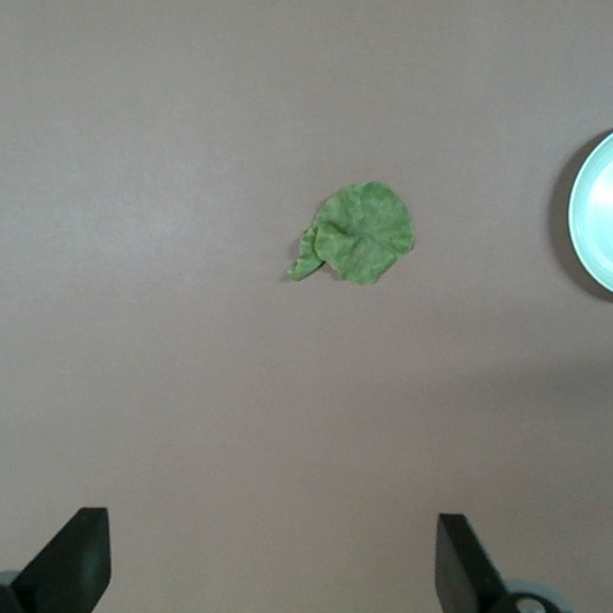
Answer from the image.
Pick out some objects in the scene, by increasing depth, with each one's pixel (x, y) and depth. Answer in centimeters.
green leaf: [362, 230]; 62.2 cm
green leaf: [307, 263]; 63.5 cm

